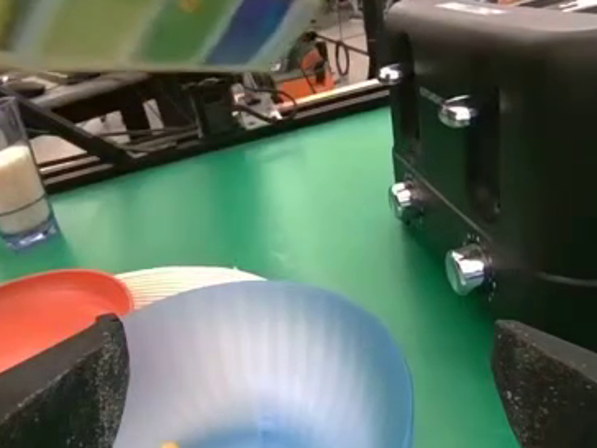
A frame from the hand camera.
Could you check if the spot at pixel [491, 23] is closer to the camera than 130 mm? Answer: no
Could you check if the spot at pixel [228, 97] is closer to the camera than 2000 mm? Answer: yes
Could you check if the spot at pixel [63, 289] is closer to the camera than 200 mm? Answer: no
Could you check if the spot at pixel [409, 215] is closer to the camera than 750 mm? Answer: yes
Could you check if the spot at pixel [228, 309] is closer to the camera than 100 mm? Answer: no
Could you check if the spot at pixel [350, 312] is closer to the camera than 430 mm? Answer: yes
